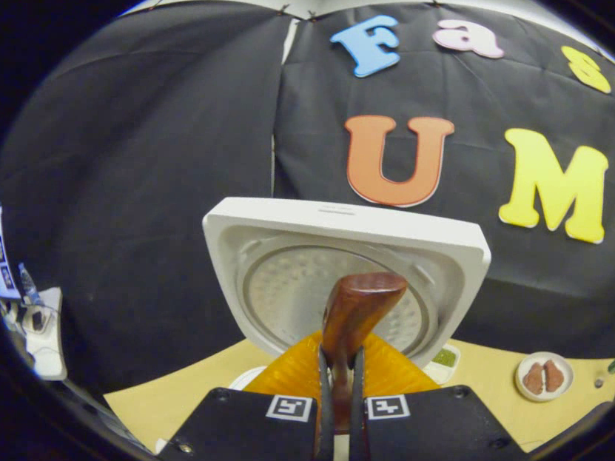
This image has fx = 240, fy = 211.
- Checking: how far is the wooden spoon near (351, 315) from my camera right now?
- Approximately 8.6 cm.
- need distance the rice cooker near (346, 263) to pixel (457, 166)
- Just about 54.8 cm.
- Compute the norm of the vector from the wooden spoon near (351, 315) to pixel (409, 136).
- approx 64.1 cm
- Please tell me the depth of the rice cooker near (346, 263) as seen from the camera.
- It's 16.1 cm away.
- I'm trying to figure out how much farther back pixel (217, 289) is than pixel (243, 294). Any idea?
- Estimated 59.8 cm.
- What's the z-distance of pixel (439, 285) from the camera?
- Somewhere near 14.7 cm.
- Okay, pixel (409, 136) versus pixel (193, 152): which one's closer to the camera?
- That would be pixel (409, 136).
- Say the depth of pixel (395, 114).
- Close to 56.8 cm.
